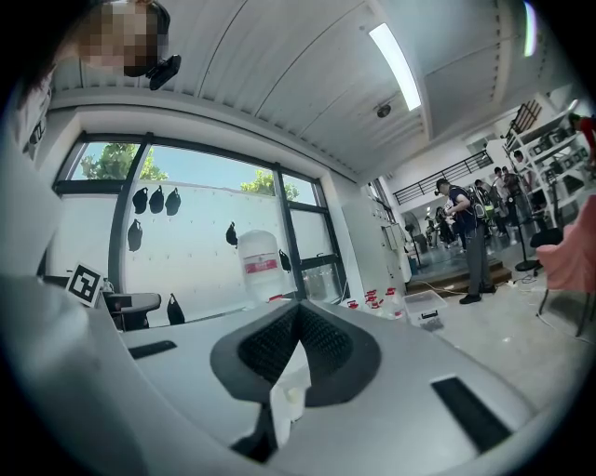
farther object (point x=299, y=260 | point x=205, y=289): point x=299, y=260
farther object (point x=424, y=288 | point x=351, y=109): point x=424, y=288
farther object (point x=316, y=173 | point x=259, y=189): point x=316, y=173
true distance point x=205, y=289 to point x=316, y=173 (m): 2.39
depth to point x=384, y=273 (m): 1.73
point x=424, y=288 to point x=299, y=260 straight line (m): 2.42
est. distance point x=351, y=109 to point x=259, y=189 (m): 1.72
